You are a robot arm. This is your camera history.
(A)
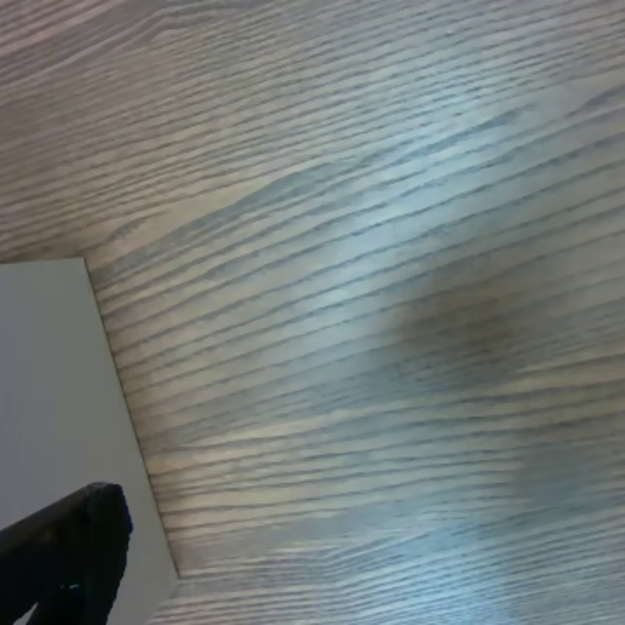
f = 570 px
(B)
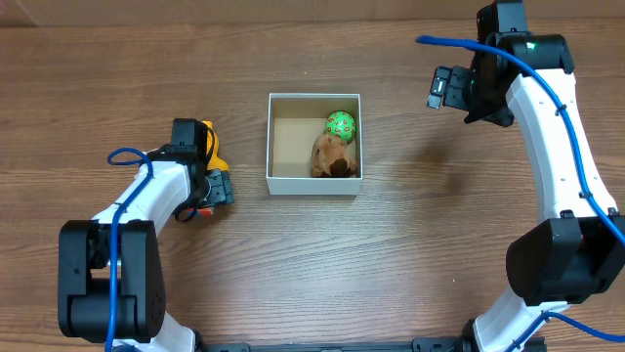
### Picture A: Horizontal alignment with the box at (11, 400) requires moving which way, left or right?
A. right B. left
B

